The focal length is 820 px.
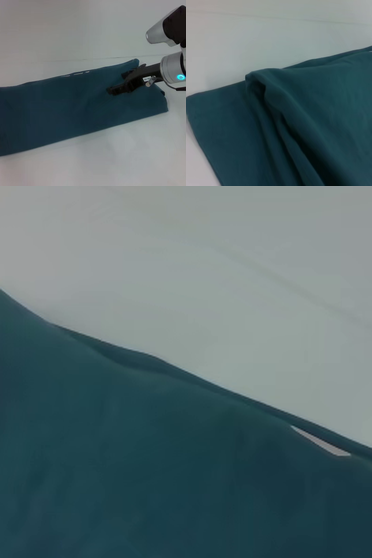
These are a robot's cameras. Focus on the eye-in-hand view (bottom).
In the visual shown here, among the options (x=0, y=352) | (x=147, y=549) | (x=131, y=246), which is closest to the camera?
(x=147, y=549)

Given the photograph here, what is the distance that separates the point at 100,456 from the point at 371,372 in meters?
0.145

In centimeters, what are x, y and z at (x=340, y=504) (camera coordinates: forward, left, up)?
(35.3, -6.6, -5.7)

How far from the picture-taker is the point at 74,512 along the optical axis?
364 mm

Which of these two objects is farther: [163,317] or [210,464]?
[163,317]

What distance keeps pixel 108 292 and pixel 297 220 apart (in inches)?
5.40

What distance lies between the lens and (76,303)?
0.499 m

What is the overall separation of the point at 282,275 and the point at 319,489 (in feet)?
0.574

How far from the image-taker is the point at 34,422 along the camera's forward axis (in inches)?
15.99

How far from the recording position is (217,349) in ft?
1.472

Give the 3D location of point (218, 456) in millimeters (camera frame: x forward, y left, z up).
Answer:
(380, -15, -39)

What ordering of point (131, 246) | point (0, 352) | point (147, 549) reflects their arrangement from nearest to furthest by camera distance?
point (147, 549), point (0, 352), point (131, 246)

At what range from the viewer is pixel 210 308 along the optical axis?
1.574 feet

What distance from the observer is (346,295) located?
0.473 metres

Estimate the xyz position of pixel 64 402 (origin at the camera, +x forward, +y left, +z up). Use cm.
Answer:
(41.2, 6.0, -1.5)

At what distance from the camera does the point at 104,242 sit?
55.0cm

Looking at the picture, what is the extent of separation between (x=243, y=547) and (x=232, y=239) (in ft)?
0.825

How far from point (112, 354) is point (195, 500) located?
0.120 m

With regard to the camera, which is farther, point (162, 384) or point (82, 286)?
point (82, 286)

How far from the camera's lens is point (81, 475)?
1.249 feet

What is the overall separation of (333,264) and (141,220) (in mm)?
143

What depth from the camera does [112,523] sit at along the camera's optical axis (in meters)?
0.358

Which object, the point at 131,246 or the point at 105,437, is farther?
the point at 131,246
